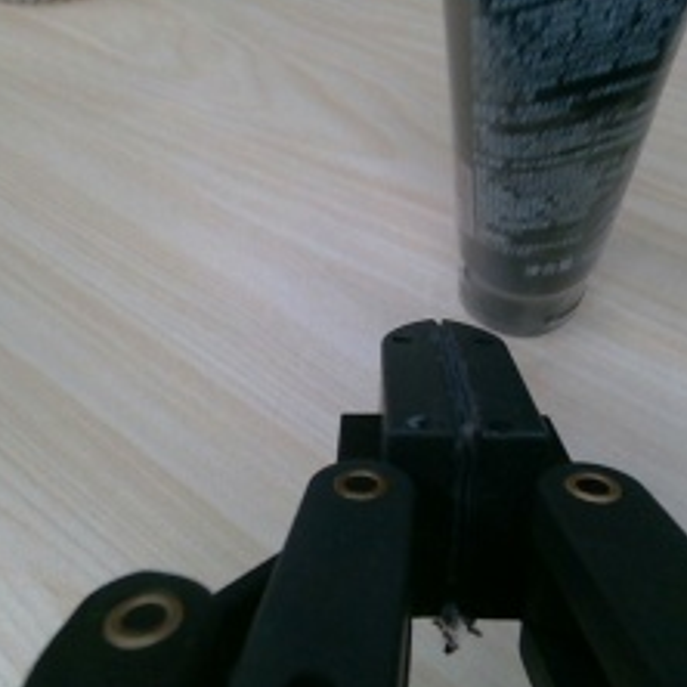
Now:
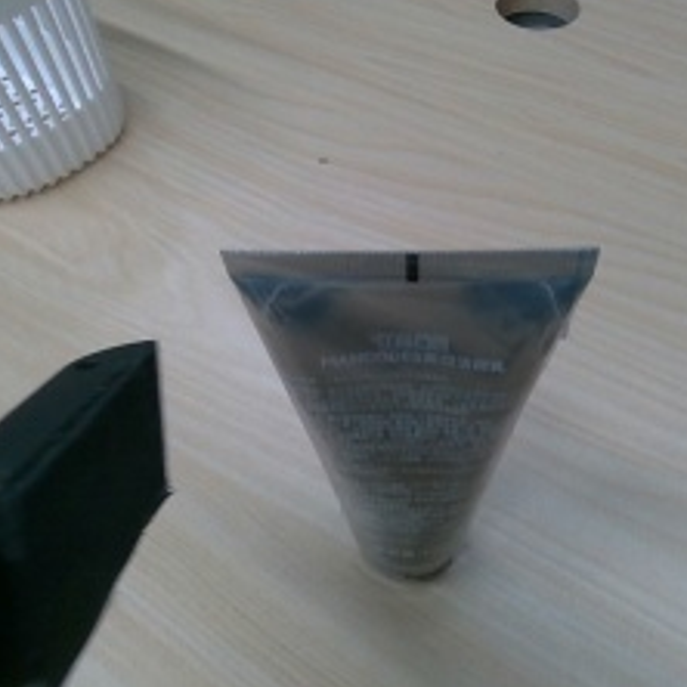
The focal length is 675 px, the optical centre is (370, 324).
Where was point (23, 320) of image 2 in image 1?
[77, 103]
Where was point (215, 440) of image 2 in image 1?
[285, 210]
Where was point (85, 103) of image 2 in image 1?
out of view
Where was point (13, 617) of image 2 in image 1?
on the gripper
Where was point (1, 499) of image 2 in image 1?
on the gripper
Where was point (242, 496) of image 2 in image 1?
[317, 260]
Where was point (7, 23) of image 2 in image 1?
out of view
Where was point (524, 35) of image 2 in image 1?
out of view
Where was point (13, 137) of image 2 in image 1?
out of view
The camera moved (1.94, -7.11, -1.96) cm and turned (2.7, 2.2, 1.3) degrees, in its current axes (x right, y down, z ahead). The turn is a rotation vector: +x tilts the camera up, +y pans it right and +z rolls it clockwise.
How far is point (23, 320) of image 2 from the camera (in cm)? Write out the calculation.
Match in image 1: (77, 103)
Lens distortion: small
Without the rotation = (77, 103) rotated by (-2.7, -2.2, -1.3) degrees = (45, 141)
Parallax in y = 141 - 320 = -179 px
Pixels from centre = 141 - 324 = -183 px
Depth = (focal length × move down - pixels from centre × move ahead) / parallax = (675 × (-7.11) - (-183) × (-1.96)) / (-179) = (-4799.25 - 358.68) / (-179) = -5157.93 / (-179) = 28.8 cm
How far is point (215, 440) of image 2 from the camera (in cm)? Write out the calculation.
Match in image 1: (285, 210)
Lens distortion: small
Without the rotation = (285, 210) rotated by (-2.7, -2.2, -1.3) degrees = (257, 244)
Parallax in y = 244 - 440 = -196 px
Pixels from centre = 244 - 324 = -80 px
Depth = (focal length × move down - pixels from centre × move ahead) / parallax = (675 × (-7.11) - (-80) × (-1.96)) / (-196) = (-4799.25 - 156.8) / (-196) = -4956.05 / (-196) = 25.3 cm
